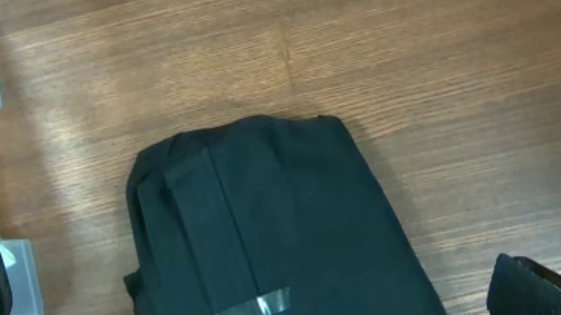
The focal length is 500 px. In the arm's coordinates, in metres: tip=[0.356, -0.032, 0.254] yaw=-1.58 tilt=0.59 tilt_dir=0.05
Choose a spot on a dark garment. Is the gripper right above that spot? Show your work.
Dark garment: at (263, 218)
Going straight down, the gripper lands at: (275, 206)
Error right in the picture ≈ -0.007 m
Error up in the picture ≈ -0.008 m
Picture right, in the arm's axes = (cos(yaw), sin(yaw)) = (cos(-1.58), sin(-1.58)) = (-0.009, -1.000)
Picture up, in the arm's axes = (-sin(yaw), cos(yaw)) = (1.000, -0.009)
Move = error right · picture right + error up · picture up = -0.007 · (-0.009, -1.000) + (-0.008) · (1.000, -0.009) = (-0.008, 0.007) m
Target = tip + move = (0.356, -0.032) + (-0.008, 0.007) = (0.348, -0.025) m
Length of the move = √((-0.008)² + 0.007²) = 0.011 m
Lined up (within 0.02 m)? 0.011 < 0.02, so yes
